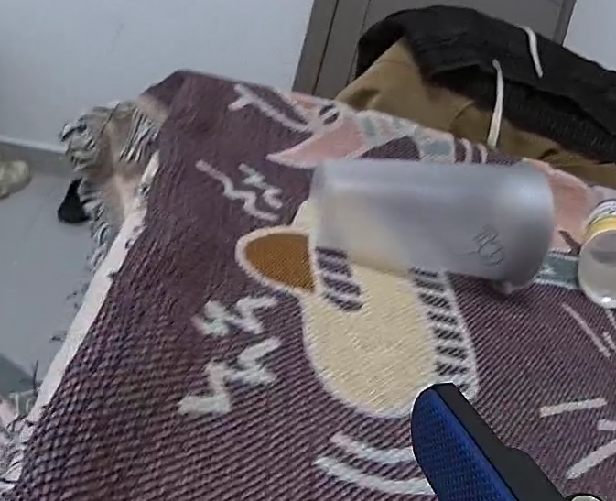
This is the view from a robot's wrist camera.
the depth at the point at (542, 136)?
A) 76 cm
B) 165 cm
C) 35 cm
A)
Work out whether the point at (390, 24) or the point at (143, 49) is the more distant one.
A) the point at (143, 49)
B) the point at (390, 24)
A)
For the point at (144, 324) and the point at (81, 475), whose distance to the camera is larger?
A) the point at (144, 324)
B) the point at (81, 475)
A)
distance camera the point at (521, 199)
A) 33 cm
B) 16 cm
A)
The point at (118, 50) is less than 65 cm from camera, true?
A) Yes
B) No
B)
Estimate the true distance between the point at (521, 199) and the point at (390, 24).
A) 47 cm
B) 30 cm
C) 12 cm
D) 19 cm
A)
